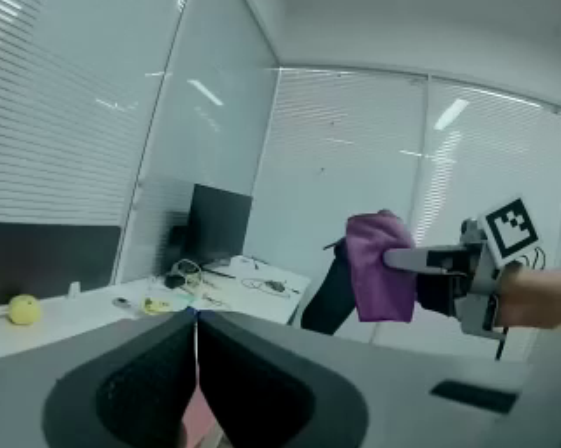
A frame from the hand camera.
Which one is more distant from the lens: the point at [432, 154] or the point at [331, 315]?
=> the point at [432, 154]
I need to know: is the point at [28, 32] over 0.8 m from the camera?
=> no
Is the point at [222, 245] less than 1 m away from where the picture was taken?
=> no
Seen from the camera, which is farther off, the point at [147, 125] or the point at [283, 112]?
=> the point at [283, 112]
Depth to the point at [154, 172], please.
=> 0.93 m
